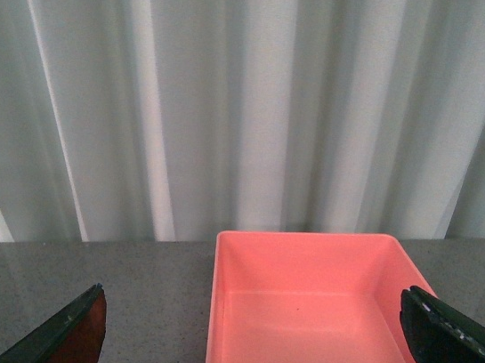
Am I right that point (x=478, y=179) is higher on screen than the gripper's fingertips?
yes

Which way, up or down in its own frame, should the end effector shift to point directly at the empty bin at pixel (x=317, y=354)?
down

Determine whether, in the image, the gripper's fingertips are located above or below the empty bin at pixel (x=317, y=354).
above

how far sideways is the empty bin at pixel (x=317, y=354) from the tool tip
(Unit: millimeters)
right: 115 mm

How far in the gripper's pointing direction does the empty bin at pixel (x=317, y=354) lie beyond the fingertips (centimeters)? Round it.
22 cm

